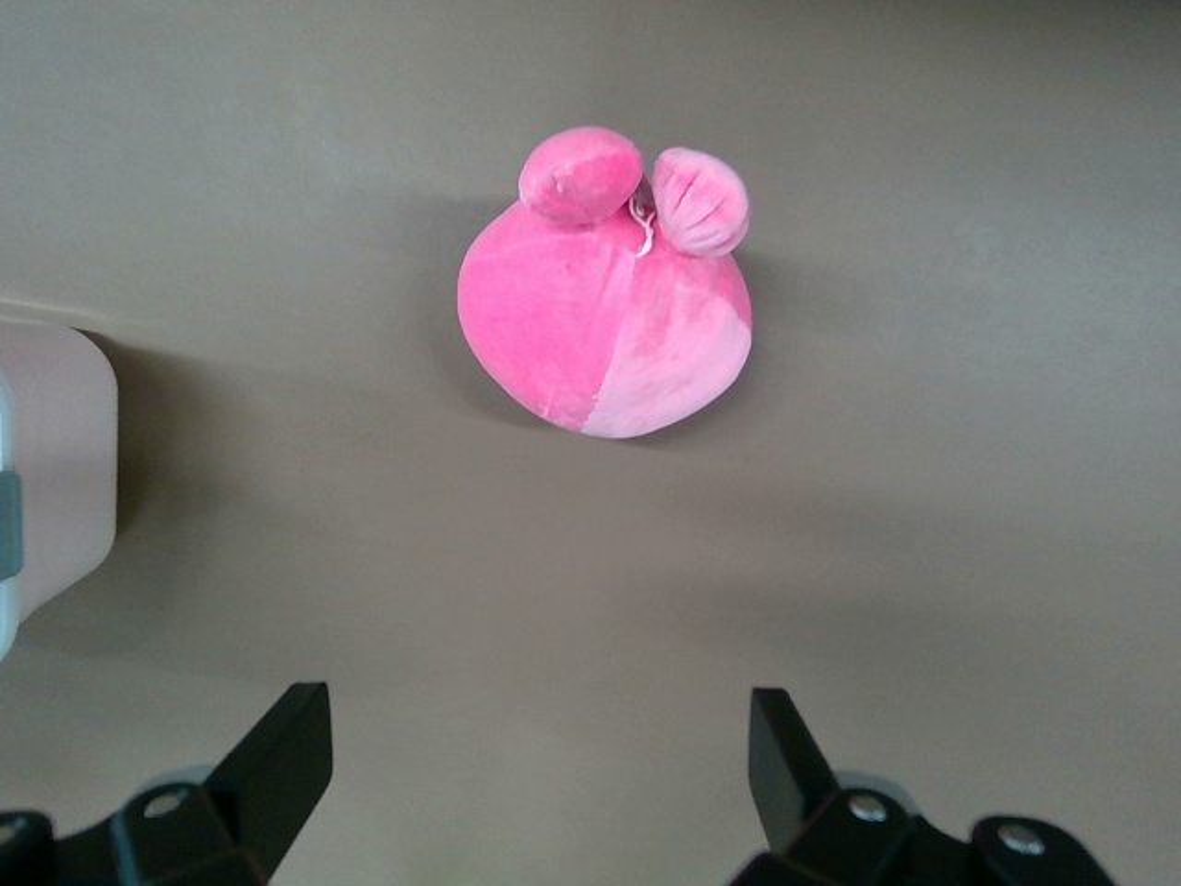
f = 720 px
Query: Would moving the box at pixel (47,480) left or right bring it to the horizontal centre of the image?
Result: right
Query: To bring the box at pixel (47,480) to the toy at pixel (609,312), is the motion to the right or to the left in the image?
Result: right
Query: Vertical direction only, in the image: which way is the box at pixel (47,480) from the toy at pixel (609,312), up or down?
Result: down
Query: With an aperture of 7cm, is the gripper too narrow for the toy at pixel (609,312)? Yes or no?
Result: yes
